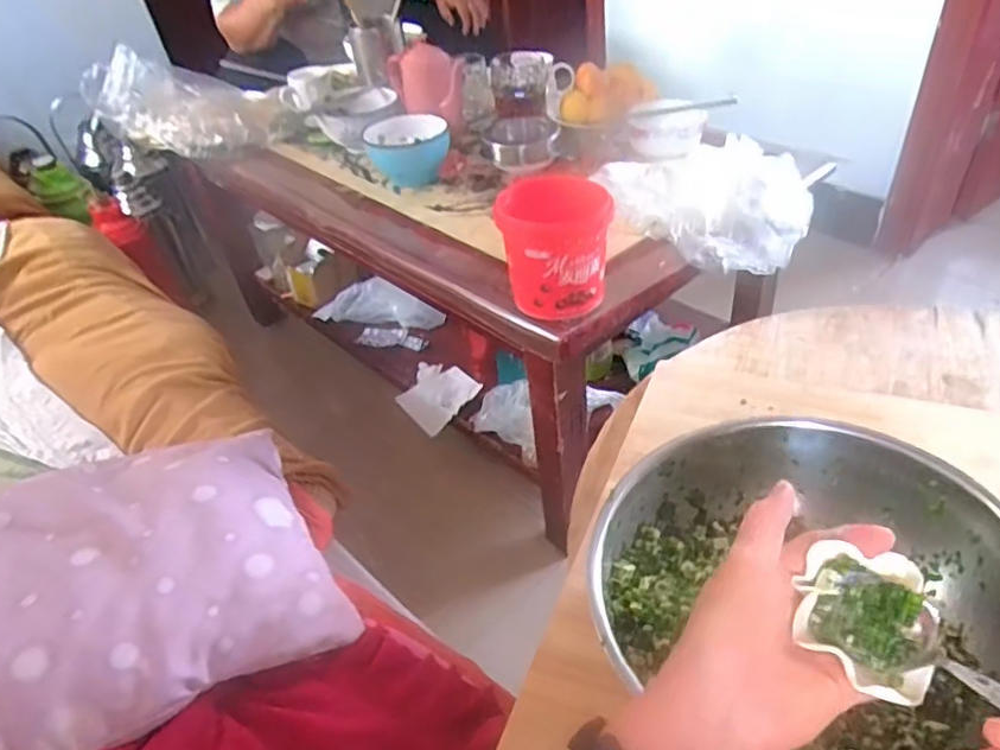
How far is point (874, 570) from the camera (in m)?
0.32
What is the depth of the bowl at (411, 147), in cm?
114.7
